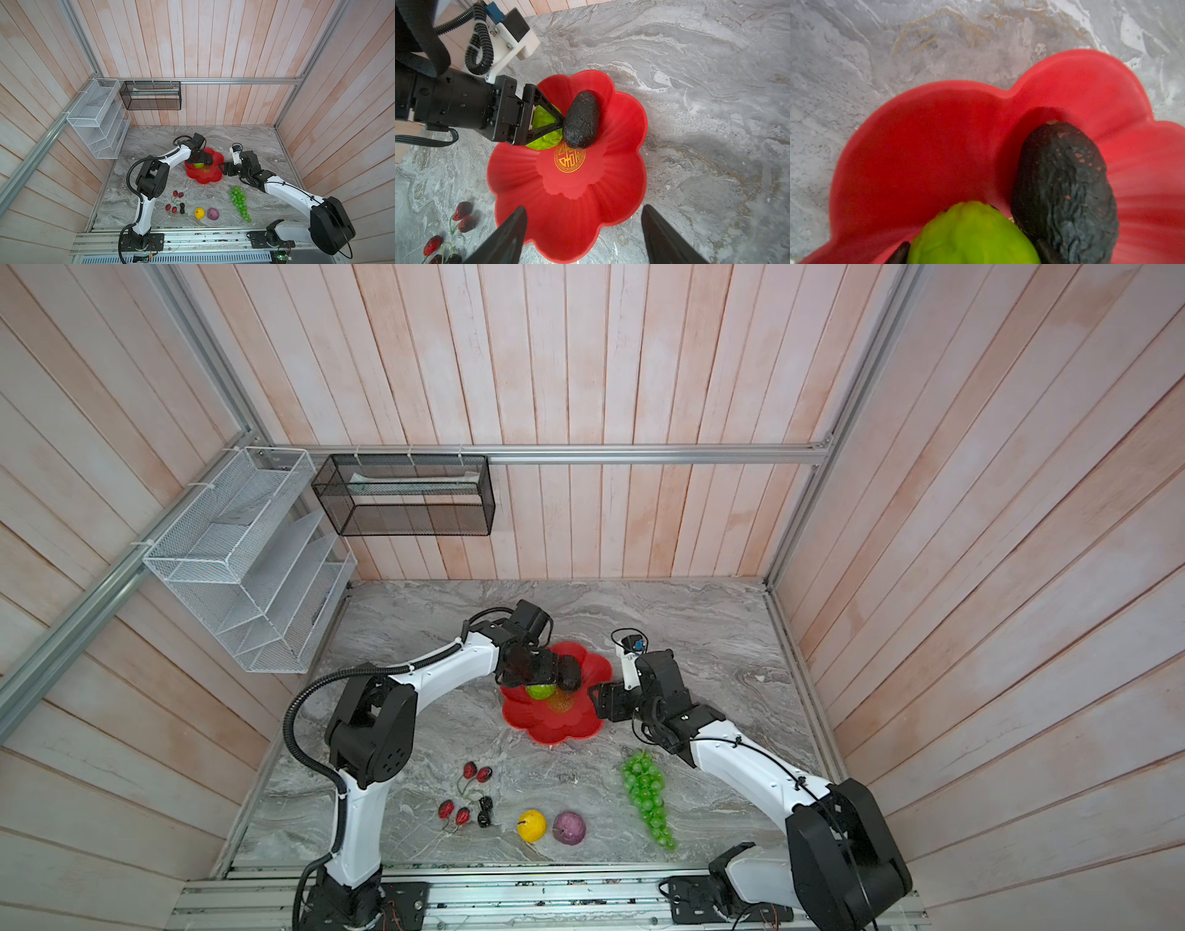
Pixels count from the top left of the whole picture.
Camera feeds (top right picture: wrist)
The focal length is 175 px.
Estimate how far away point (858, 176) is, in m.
0.07
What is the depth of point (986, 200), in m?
0.13
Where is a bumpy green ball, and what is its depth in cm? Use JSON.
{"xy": [972, 254], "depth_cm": 7.0}
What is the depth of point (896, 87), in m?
0.11
